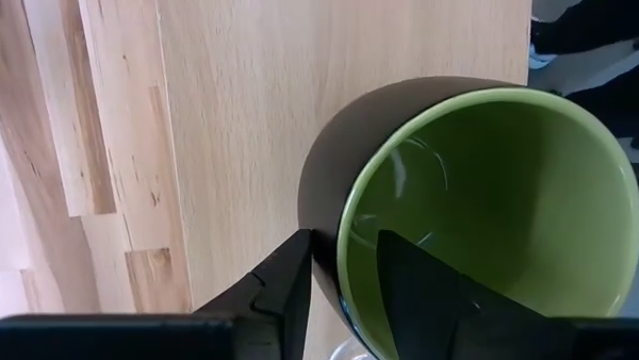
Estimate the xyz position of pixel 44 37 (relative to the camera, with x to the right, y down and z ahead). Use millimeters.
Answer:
(-242, -125, 302)

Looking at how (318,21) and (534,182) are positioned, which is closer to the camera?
(534,182)

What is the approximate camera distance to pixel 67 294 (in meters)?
0.341

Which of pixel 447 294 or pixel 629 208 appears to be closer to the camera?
pixel 447 294

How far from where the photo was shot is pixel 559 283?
0.377 feet

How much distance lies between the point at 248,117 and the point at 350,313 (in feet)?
0.404

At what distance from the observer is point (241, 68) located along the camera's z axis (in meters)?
0.180

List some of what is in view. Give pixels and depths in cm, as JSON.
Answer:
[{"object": "green mug", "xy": [487, 215], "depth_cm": 14.3}]

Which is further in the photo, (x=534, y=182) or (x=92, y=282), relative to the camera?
(x=92, y=282)

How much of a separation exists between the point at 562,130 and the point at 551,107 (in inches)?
0.58

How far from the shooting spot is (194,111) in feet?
0.594

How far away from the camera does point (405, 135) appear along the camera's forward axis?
85mm

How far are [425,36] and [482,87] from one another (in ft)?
0.354

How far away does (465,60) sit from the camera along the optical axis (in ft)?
0.610

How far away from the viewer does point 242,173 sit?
0.188 m

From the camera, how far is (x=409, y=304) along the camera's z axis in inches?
3.07

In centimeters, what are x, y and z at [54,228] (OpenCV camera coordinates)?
(-25.7, 4.7, 33.0)

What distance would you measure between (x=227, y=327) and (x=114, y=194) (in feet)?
1.150
